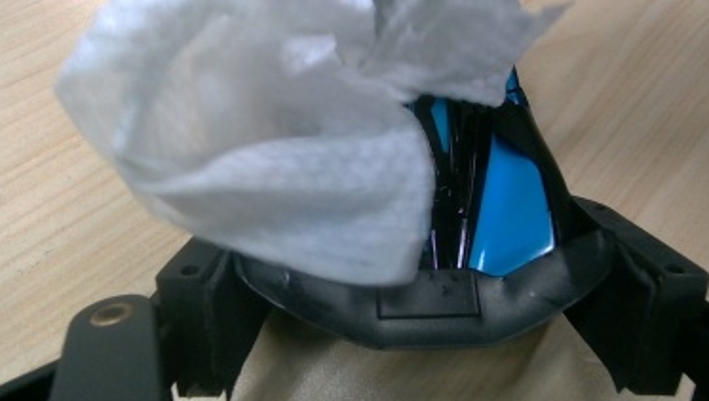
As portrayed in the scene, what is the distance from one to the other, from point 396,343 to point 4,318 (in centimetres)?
10.1

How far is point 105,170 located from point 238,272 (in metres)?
0.078

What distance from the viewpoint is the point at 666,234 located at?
0.358 ft

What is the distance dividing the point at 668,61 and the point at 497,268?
5.07 inches

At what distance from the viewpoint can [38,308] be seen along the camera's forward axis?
0.105 m

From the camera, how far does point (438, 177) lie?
0.078m

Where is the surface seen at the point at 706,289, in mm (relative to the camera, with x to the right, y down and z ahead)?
(53, 13, 59)

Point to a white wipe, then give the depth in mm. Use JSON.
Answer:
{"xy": [270, 130], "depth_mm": 65}

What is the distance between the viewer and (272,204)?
0.212ft

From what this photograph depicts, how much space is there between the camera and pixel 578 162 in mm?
121

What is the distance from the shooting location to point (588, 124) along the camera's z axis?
12.8 cm

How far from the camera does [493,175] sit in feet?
0.255

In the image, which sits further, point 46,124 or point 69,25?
point 69,25

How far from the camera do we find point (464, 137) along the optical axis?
0.081 metres

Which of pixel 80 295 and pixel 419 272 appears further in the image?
pixel 80 295

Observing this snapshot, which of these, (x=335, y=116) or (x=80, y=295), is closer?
(x=335, y=116)

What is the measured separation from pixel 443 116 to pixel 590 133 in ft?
0.236

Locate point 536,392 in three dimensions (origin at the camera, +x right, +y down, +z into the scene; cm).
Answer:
(4.1, 4.3, 9.2)
